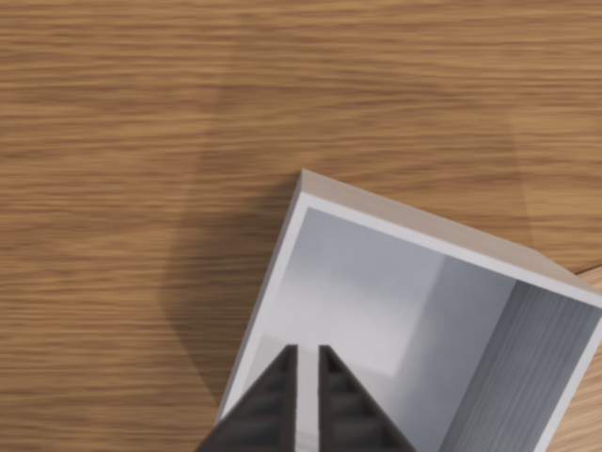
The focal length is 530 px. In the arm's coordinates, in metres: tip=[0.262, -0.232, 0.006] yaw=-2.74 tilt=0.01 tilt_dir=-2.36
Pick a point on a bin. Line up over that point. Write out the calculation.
Bin: at (420, 322)
Where the gripper would land: (307, 249)
Error right in the image ≈ 0.045 m
Error up in the image ≈ -0.029 m
Image right, in the arm's axes = (cos(yaw), sin(yaw)) = (cos(-2.74), sin(-2.74)) = (-0.920, -0.391)
Image up, in the arm's axes = (-sin(yaw), cos(yaw)) = (0.391, -0.920)
Move = error right × image right + error up × image up = 0.045 × (-0.920, -0.391) + (-0.029) × (0.391, -0.920) = (-0.053, 0.009) m
Goal = tip + move = (0.262, -0.232) + (-0.053, 0.009) = (0.209, -0.223) m
Length of the move = √((-0.053)² + 0.009²) = 0.054 m
Lined up before the move (within 0.02 m)? 0.054 ≥ 0.02, so no
